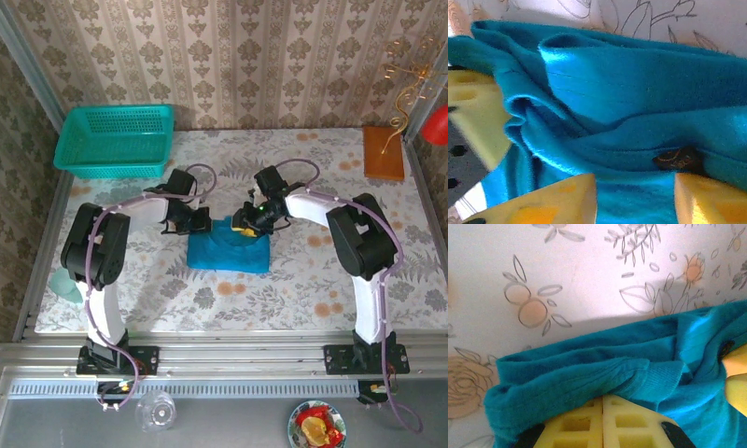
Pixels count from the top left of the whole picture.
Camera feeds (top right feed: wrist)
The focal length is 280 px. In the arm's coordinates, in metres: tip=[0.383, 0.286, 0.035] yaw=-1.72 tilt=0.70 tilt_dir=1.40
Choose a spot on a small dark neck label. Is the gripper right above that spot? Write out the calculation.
Small dark neck label: at (676, 159)
Spot straight below the gripper: (641, 184)
Error right in the image: about 0.011 m
Error up in the image: about 0.015 m
Image right, in the arm's axes = (cos(yaw), sin(yaw)) = (cos(-1.72), sin(-1.72)) = (-0.149, -0.989)
Image up, in the arm's axes = (-sin(yaw), cos(yaw)) = (0.989, -0.149)
Move = error right * image right + error up * image up = 0.011 * (-0.149, -0.989) + 0.015 * (0.989, -0.149) = (0.013, -0.013) m
New position = tip + move = (0.383, 0.286) + (0.013, -0.013) = (0.396, 0.273) m
Length of the move = sqrt(0.013^2 + (-0.013)^2) = 0.018 m
Lined up (within 0.02 m)? 0.018 < 0.02, so yes
